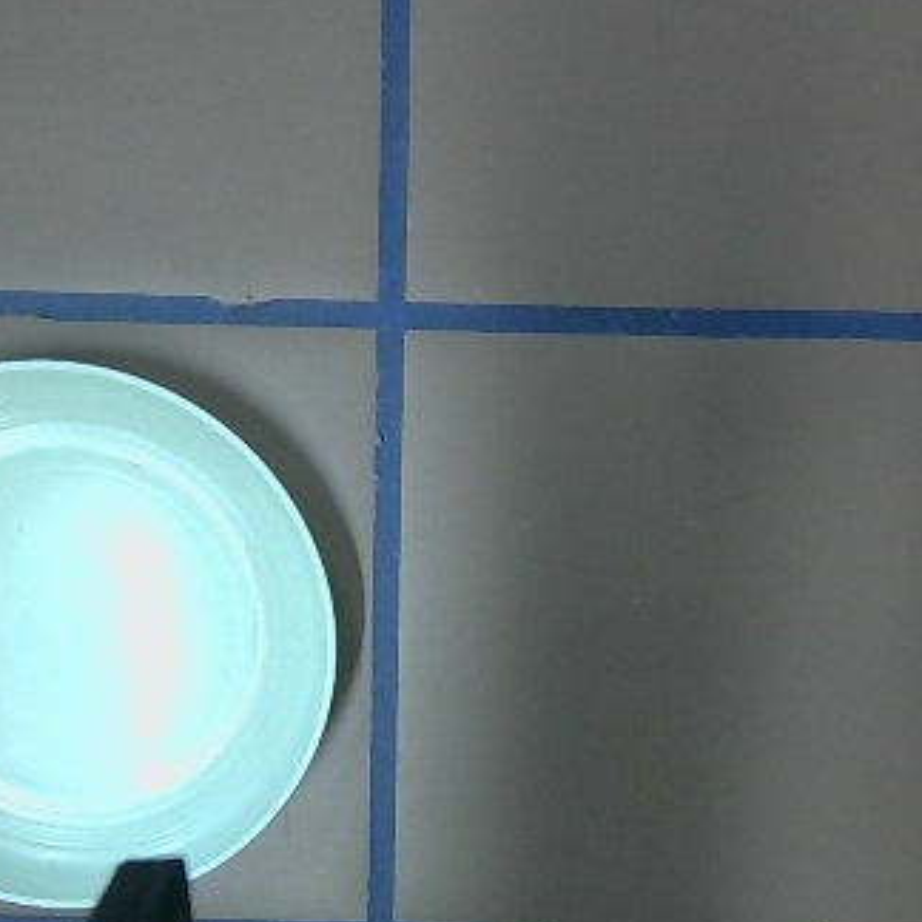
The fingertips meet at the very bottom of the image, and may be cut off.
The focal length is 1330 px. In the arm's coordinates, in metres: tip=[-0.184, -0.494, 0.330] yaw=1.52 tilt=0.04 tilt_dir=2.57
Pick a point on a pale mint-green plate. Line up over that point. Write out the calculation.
Pale mint-green plate: pixel (55, 621)
Going straight down, the gripper lands at: (527, 524)
Gap right in the image ~ -0.174 m
Gap up in the image ~ -0.032 m
Image right, in the arm's axes = (cos(yaw), sin(yaw)) = (cos(1.52), sin(1.52)) = (0.051, 0.999)
Image up, in the arm's axes = (-sin(yaw), cos(yaw)) = (-0.999, 0.051)
Move = gap right * image right + gap up * image up = -0.174 * (0.051, 0.999) + (-0.032) * (-0.999, 0.051) = (0.023, -0.175) m
Goal = tip + move = (-0.184, -0.494) + (0.023, -0.175) = (-0.161, -0.669) m
Length of the move = sqrt(0.023**2 + (-0.175)**2) = 0.177 m
Already lined up (within 0.02 m)? 0.177 >= 0.02, so no
